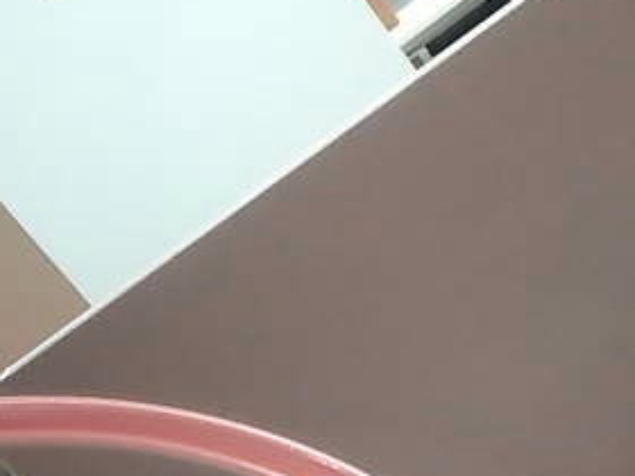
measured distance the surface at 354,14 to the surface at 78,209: 80.2 cm.
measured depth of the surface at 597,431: 64.3 cm.
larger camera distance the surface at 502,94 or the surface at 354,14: The surface at 354,14.
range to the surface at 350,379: 62.9 cm.
